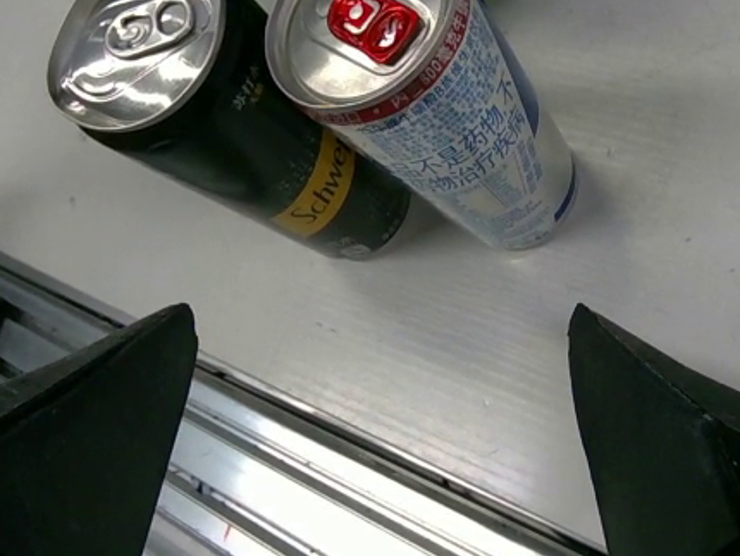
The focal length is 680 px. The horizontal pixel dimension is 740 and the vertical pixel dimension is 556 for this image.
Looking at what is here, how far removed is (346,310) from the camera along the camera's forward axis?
312mm

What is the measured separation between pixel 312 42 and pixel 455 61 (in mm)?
37

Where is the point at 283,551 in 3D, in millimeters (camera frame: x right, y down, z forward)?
(-36, 115, 292)

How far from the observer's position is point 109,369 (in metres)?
0.112

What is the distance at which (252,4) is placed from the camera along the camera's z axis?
186 mm

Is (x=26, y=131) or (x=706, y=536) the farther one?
(x=26, y=131)

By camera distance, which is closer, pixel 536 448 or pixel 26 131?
pixel 536 448

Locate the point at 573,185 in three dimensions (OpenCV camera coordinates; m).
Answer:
(0.080, -0.037, 0.261)

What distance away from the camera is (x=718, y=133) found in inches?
9.67

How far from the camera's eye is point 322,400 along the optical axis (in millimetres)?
306

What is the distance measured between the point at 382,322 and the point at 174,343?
0.167 meters

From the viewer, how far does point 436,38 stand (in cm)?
15.0

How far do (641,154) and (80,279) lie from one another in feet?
1.045

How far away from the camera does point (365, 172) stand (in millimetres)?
260

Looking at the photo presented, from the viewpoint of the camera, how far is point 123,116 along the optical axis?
17.8 centimetres

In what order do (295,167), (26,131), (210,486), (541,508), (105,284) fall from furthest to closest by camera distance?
(26,131)
(105,284)
(210,486)
(541,508)
(295,167)

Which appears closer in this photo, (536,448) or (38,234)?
(536,448)

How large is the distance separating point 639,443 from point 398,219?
0.683 ft

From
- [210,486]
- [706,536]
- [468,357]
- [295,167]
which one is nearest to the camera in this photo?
[706,536]

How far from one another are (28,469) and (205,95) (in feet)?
0.370

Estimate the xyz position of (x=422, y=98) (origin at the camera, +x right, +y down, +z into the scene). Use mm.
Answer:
(13, -43, 160)

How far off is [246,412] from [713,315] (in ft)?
0.668

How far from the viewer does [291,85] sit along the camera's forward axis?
0.168m
